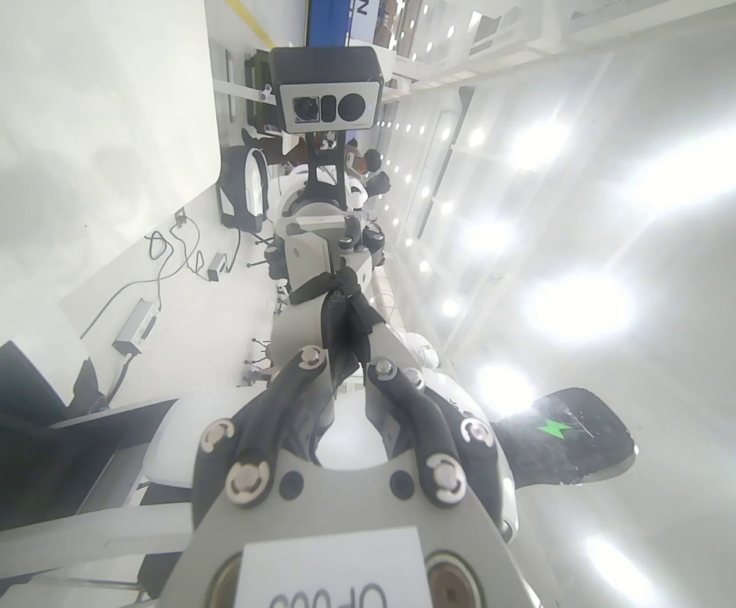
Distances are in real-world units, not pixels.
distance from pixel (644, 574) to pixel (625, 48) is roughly 644.0 cm
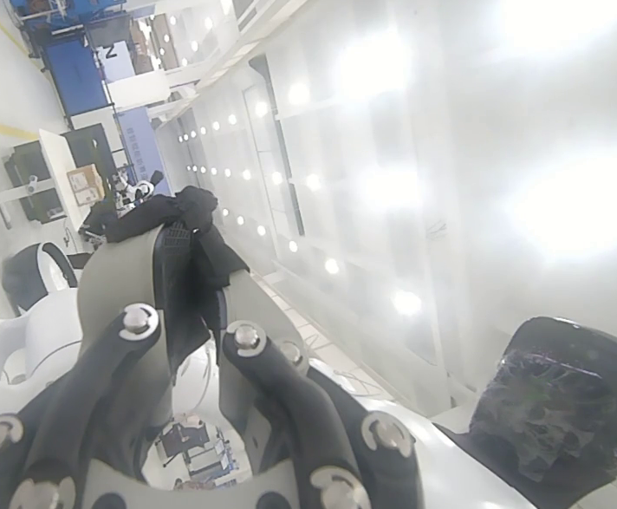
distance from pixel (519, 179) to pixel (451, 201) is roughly 70.5 cm
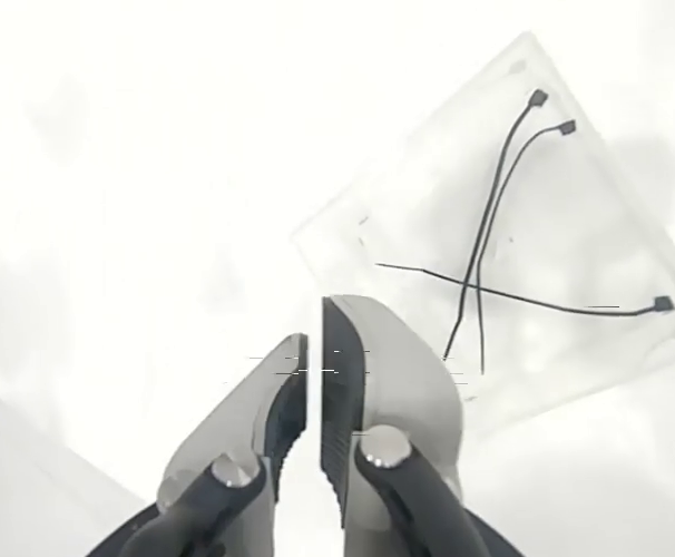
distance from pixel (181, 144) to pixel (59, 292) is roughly 14.4 cm
